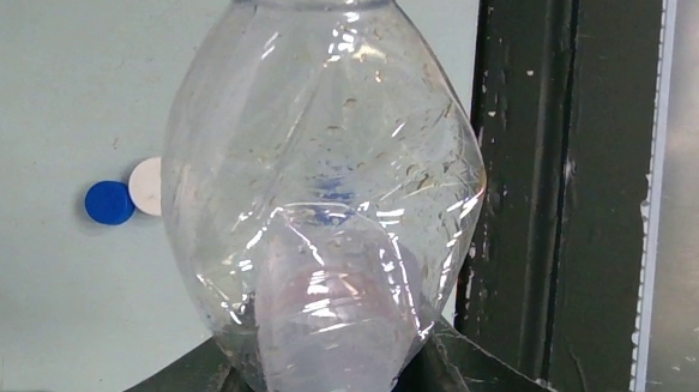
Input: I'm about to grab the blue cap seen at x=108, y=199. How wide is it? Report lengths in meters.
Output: My estimate is 0.032 m.
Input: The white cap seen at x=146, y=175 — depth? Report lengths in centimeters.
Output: The camera is 34.3 cm from the white cap seen at x=146, y=175.
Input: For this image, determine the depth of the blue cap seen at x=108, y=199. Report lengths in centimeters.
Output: Its depth is about 34.4 cm.
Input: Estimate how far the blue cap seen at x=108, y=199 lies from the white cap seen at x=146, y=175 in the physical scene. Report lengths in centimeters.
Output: Just about 3.1 cm.
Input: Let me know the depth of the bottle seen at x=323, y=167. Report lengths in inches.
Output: The camera is 3.3 in from the bottle seen at x=323, y=167.
